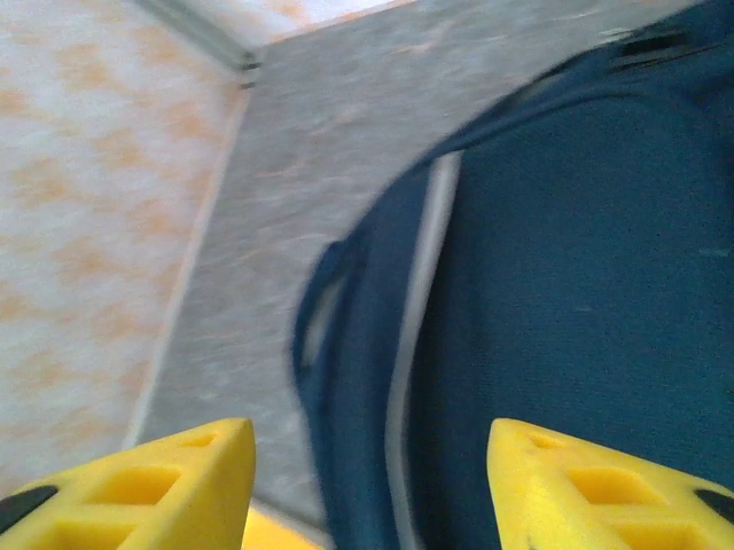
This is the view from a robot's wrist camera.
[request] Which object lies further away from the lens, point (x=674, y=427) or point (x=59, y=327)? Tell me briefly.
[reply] Point (x=59, y=327), I'd say.
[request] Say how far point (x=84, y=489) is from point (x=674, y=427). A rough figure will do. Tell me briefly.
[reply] Roughly 17 centimetres in a straight line.
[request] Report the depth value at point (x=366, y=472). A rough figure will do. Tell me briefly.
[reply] Around 23 centimetres.
